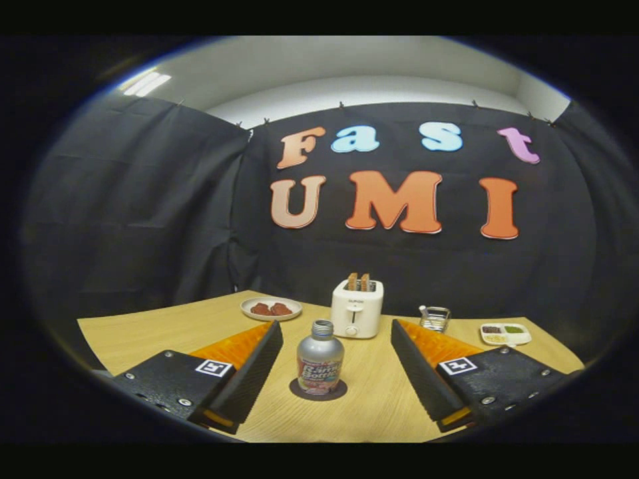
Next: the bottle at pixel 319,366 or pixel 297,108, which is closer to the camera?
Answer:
It looks like the bottle at pixel 319,366 is nearer.
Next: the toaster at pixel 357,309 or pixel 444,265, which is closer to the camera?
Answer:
It looks like the toaster at pixel 357,309 is nearer.
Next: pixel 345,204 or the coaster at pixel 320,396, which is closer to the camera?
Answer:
It looks like the coaster at pixel 320,396 is nearer.
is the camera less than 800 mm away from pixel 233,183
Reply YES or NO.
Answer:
NO
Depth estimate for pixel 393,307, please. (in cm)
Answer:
It's about 77.7 cm away.
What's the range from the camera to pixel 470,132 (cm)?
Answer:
Its depth is about 62.3 cm.
